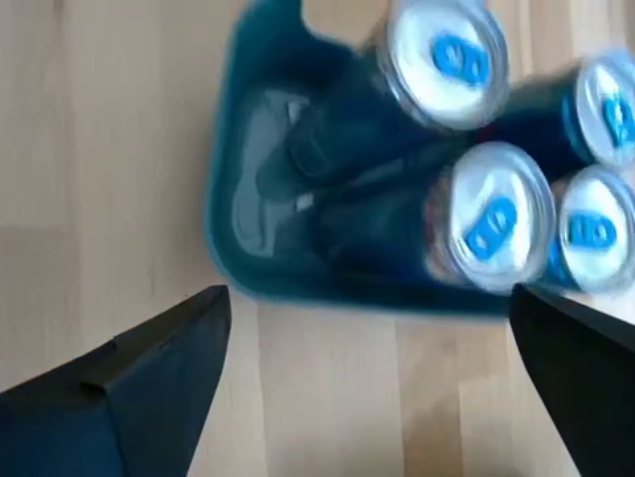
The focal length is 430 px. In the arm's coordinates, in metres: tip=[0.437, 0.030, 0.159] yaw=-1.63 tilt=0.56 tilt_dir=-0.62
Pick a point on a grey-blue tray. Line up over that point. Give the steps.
Grey-blue tray: pixel (259, 199)
Where the gripper would land: (299, 298)
Error right in the image: about -0.008 m
Error up in the image: about 0.058 m
Image right, in the arm's axes = (cos(yaw), sin(yaw)) = (cos(-1.63), sin(-1.63)) = (-0.059, -0.998)
Image up, in the arm's axes = (-sin(yaw), cos(yaw)) = (0.998, -0.059)
Move = error right * image right + error up * image up = -0.008 * (-0.059, -0.998) + 0.058 * (0.998, -0.059) = (0.058, 0.005) m
Target = tip + move = (0.437, 0.030) + (0.058, 0.005) = (0.495, 0.035) m
Distance to move = sqrt(0.058^2 + 0.005^2) = 0.058 m
Lined up before the move (within 0.02 m)? 0.058 >= 0.02, so no
